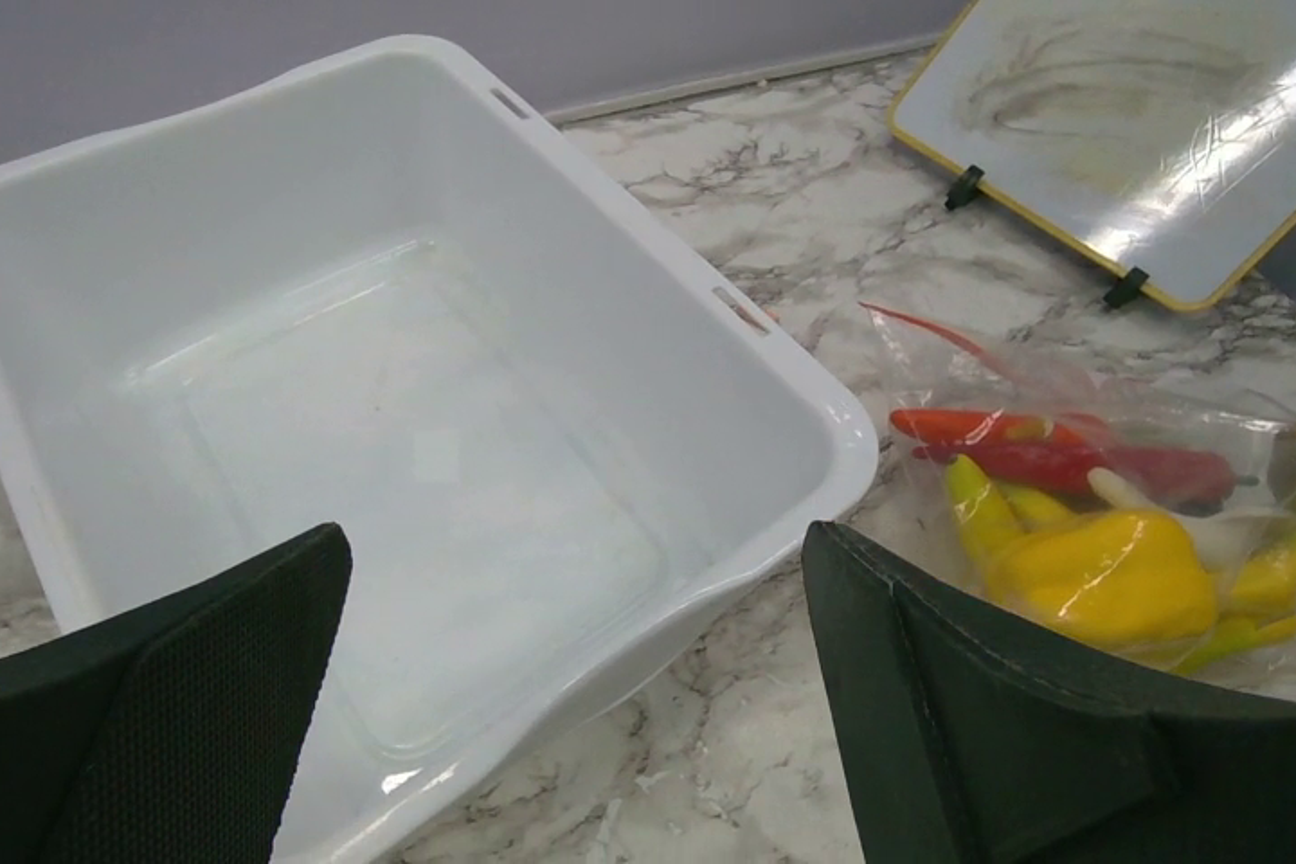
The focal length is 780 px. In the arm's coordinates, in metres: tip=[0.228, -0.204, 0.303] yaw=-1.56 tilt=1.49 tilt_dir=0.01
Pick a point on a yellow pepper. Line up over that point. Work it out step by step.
Yellow pepper: pixel (1102, 575)
Where the gripper would land: (570, 815)
Error right in the picture ≈ 0.236 m
Error up in the picture ≈ 0.079 m
Picture right, in the arm's axes = (cos(yaw), sin(yaw)) = (cos(-1.56), sin(-1.56)) = (0.011, -1.000)
Picture up, in the arm's axes = (-sin(yaw), cos(yaw)) = (1.000, 0.011)
Move = error right * picture right + error up * picture up = 0.236 * (0.011, -1.000) + 0.079 * (1.000, 0.011) = (0.082, -0.235) m
Goal = tip + move = (0.228, -0.204) + (0.082, -0.235) = (0.310, -0.439) m
Length of the move = sqrt(0.082^2 + (-0.235)^2) = 0.249 m
Lined up to begin with (within 0.02 m)? 0.249 >= 0.02, so no
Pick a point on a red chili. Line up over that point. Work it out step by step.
Red chili: pixel (1181, 476)
Where the gripper would land: (570, 815)
Error right in the picture ≈ 0.315 m
Error up in the picture ≈ 0.146 m
Picture right, in the arm's axes = (cos(yaw), sin(yaw)) = (cos(-1.56), sin(-1.56)) = (0.011, -1.000)
Picture up, in the arm's axes = (-sin(yaw), cos(yaw)) = (1.000, 0.011)
Move = error right * picture right + error up * picture up = 0.315 * (0.011, -1.000) + 0.146 * (1.000, 0.011) = (0.149, -0.313) m
Goal = tip + move = (0.228, -0.204) + (0.149, -0.313) = (0.377, -0.517) m
Length of the move = sqrt(0.149^2 + (-0.313)^2) = 0.347 m
Lined up to begin with (within 0.02 m)? 0.347 >= 0.02, so no
